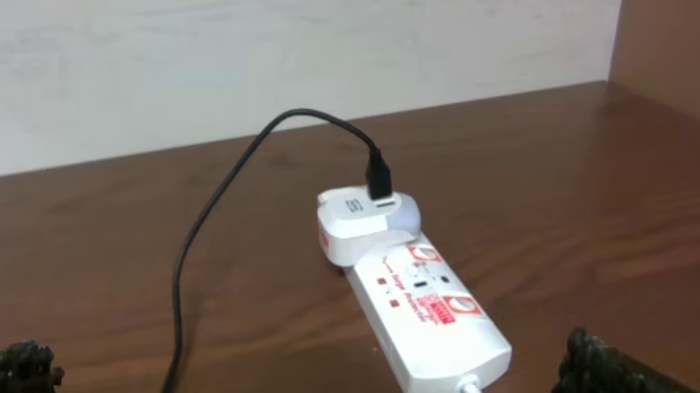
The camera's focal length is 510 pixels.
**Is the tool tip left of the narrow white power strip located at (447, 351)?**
Yes.

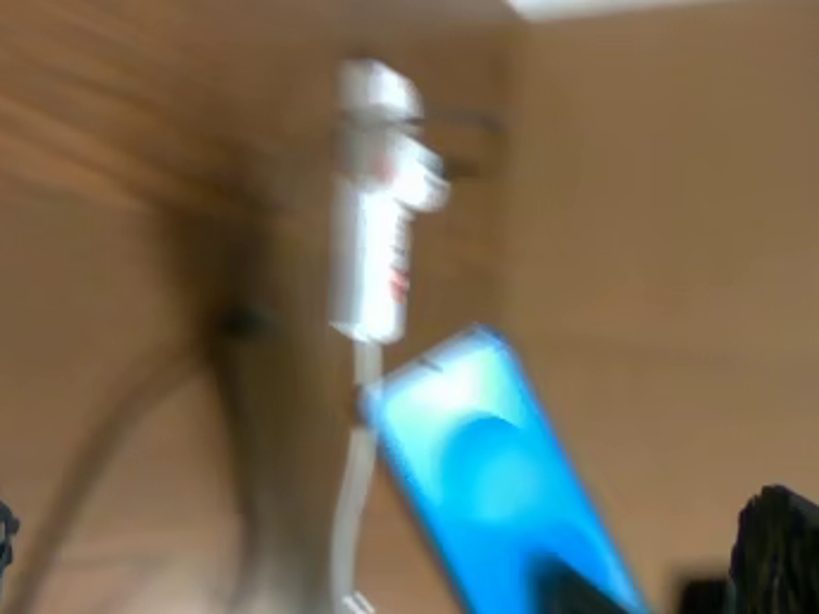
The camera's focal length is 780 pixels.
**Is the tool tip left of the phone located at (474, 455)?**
Yes.

